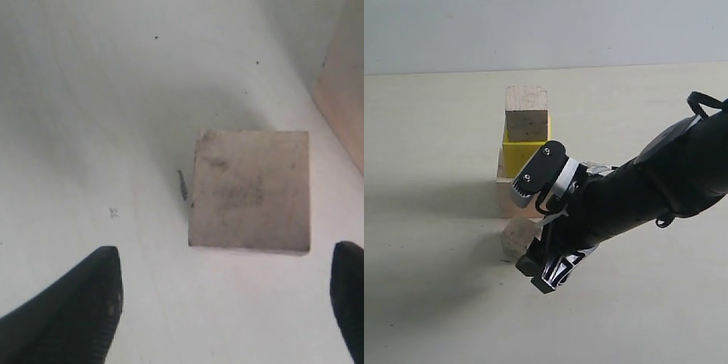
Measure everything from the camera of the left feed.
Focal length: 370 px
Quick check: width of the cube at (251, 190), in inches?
The cube at (251, 190): about 1.5in.
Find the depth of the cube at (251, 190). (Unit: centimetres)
Looks like 12.1cm.
